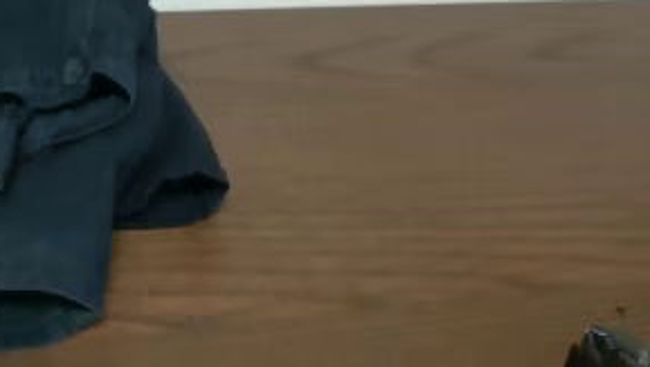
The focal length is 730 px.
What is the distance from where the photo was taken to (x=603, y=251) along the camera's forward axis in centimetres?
40.7

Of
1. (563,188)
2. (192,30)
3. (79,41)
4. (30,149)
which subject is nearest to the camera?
(30,149)

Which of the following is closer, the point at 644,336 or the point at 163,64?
the point at 644,336

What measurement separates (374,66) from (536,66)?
0.418ft

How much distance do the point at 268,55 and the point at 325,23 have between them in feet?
0.261

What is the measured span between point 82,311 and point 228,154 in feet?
0.503

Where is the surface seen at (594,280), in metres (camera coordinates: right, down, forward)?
(0.131, 0.046, 0.388)

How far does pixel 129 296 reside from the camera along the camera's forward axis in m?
0.337

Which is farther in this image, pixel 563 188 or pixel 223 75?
pixel 223 75

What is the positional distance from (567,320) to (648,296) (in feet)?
0.166

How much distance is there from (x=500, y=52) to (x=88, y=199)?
379 mm

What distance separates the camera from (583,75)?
57.8cm

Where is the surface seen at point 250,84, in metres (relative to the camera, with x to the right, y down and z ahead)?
(-0.054, -0.070, 0.511)

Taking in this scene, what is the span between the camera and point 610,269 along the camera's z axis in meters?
0.396

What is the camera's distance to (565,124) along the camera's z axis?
1.683ft

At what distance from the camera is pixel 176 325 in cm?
32.7

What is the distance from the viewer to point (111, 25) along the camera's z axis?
1.309ft

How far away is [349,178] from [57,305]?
0.187m

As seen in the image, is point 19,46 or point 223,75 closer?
point 19,46

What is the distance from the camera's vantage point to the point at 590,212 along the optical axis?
43.4 cm

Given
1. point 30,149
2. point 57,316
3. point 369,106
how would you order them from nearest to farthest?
point 57,316, point 30,149, point 369,106

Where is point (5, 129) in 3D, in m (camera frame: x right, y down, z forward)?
(-0.156, -0.026, 0.340)

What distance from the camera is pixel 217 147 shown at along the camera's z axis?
443 millimetres
